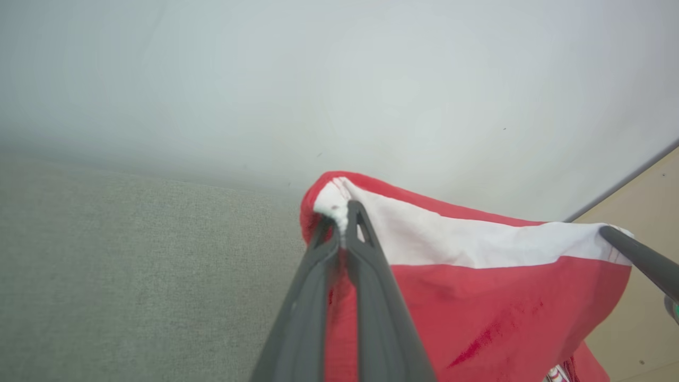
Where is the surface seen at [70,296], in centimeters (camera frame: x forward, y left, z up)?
(17.1, 19.1, -6.7)

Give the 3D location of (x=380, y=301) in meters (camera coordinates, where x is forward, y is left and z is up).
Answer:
(0.065, -0.010, -0.025)

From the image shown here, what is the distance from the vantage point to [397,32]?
0.38 meters

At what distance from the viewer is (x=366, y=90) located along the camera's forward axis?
43.0 cm

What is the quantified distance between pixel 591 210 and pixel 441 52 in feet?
3.73

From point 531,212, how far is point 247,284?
108.8cm

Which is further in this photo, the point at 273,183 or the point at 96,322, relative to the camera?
the point at 273,183

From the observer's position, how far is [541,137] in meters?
0.66

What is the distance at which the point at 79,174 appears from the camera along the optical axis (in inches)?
9.66

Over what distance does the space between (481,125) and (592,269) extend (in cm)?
42.8

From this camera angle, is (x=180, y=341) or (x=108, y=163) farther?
(x=108, y=163)

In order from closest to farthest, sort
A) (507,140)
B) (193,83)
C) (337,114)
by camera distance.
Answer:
(193,83) < (337,114) < (507,140)

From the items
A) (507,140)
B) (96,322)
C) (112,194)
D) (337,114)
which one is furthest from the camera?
(507,140)

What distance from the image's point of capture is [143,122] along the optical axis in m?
0.36

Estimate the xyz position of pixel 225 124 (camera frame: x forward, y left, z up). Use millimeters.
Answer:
(398, 177, 120)

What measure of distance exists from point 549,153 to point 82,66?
39.92 inches

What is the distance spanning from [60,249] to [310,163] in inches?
14.53

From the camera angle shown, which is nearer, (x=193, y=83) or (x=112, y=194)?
(x=112, y=194)

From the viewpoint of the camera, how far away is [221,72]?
0.35 meters

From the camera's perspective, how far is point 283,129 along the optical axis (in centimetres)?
43.3

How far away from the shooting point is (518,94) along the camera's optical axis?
0.53 meters

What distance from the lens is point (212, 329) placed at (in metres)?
0.20

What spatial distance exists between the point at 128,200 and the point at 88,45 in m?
0.20
